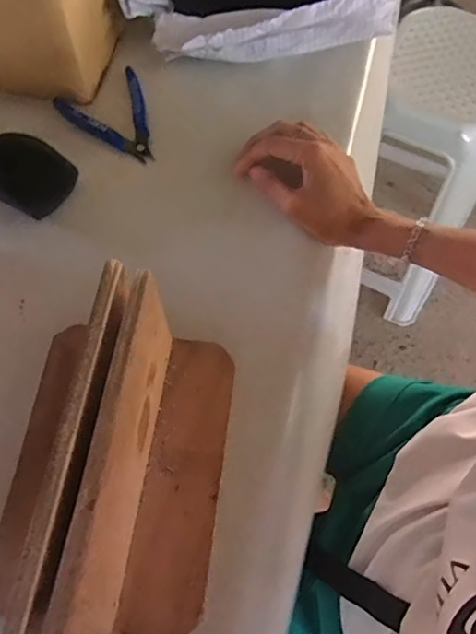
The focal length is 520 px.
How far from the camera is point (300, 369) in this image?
1.370 ft

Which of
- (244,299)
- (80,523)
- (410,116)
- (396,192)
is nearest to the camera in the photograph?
(80,523)

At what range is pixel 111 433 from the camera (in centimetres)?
26.8

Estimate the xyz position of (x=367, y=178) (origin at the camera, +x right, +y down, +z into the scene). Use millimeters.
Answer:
(166, -178, 659)

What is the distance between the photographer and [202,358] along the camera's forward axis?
0.390m

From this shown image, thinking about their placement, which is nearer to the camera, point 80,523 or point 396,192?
point 80,523

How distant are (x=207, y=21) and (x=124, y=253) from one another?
0.827 feet

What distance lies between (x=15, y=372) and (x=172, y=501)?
174 mm

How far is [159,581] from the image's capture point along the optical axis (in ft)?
1.077

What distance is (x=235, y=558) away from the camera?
34.2 cm

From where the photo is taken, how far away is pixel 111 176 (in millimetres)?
469

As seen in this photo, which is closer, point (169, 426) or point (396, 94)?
point (169, 426)

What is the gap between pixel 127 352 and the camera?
0.282 metres

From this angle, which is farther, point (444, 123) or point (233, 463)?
point (444, 123)

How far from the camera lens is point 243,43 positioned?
49.8 centimetres

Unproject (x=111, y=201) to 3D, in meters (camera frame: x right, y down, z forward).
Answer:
(-0.114, -0.104, 0.460)

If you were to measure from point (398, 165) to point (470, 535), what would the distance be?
1218mm

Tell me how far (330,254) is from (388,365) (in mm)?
848

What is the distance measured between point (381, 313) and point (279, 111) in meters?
0.864

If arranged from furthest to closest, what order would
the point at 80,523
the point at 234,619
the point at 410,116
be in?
1. the point at 410,116
2. the point at 234,619
3. the point at 80,523

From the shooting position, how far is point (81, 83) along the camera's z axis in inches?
19.34

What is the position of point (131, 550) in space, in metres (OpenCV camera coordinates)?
(-0.069, 0.151, 0.333)

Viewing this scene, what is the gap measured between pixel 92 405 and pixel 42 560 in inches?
2.95
